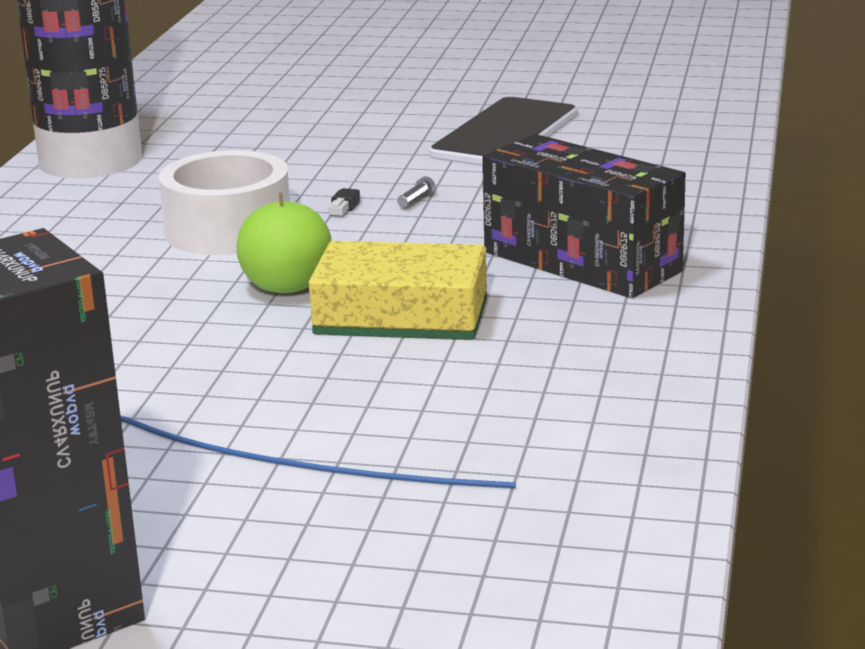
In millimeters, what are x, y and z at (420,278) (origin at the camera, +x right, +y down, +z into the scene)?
(-8, -31, 1186)

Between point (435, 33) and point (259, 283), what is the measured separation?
68.1 centimetres

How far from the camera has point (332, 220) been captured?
1.394m

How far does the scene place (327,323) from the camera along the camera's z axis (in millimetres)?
1200

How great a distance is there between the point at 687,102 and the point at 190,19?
60.3cm

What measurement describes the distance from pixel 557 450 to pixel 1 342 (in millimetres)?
368

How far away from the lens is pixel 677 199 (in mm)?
1250

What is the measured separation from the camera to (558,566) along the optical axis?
0.939m

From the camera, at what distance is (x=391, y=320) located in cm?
119.2

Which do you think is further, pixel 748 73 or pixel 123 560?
pixel 748 73

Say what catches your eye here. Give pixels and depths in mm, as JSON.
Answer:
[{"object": "sponge", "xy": [399, 290], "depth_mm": 1182}]

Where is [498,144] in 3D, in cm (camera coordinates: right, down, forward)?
(5.6, -15.3, 151.9)

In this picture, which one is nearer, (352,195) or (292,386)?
(292,386)

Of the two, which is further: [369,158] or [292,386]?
[369,158]

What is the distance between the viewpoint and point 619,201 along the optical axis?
4.000 ft

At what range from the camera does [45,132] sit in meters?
1.494

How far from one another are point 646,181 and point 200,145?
0.486 m

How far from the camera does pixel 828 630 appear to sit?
2154 mm
